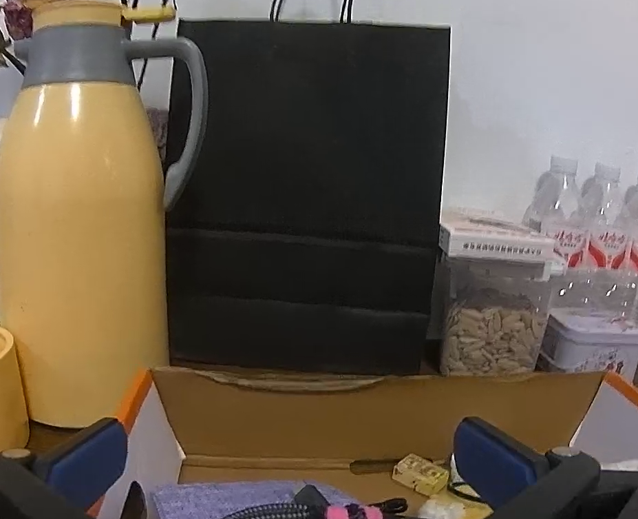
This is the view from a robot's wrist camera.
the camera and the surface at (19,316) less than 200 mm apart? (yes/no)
No.
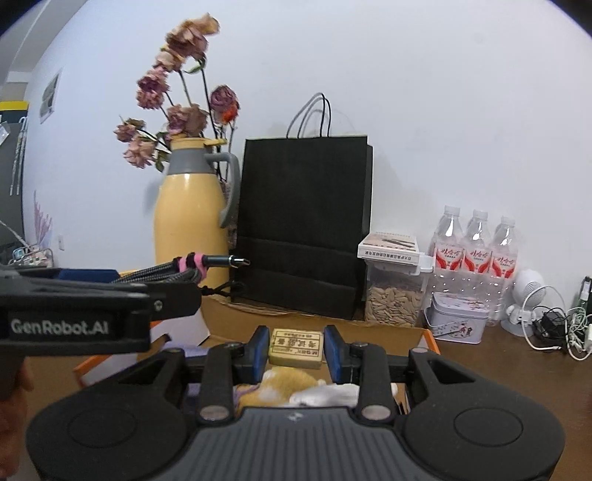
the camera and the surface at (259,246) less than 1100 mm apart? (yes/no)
Yes.
